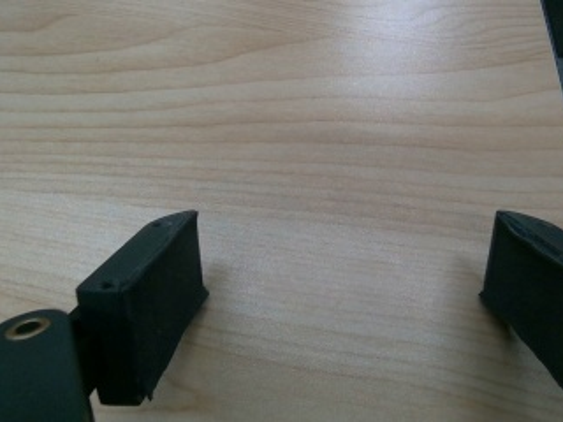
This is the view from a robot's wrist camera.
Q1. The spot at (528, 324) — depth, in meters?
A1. 0.072 meters

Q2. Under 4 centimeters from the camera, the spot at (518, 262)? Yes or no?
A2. no

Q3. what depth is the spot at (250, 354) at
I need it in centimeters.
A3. 9.8 centimeters

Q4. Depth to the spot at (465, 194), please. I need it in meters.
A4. 0.115 meters

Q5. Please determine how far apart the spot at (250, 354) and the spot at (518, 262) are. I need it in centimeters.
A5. 6.6 centimeters

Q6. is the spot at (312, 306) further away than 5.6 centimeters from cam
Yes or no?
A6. yes

